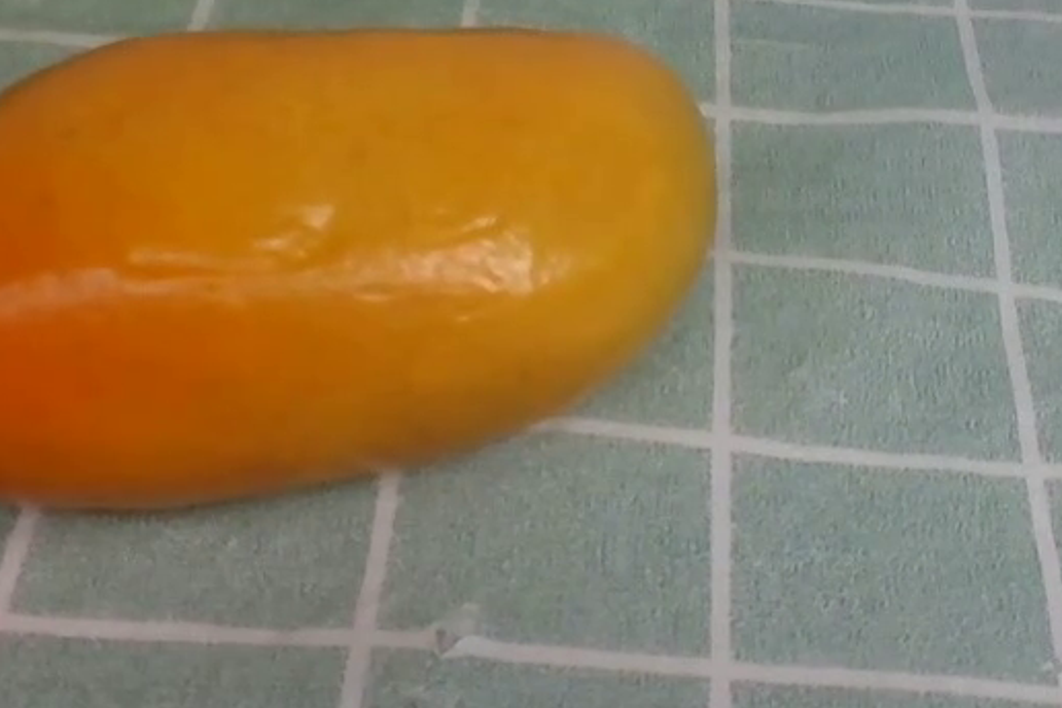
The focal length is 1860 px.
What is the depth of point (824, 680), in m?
0.251
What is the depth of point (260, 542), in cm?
25.9
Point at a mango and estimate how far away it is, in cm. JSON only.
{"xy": [268, 258], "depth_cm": 23.4}
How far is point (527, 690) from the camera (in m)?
0.245
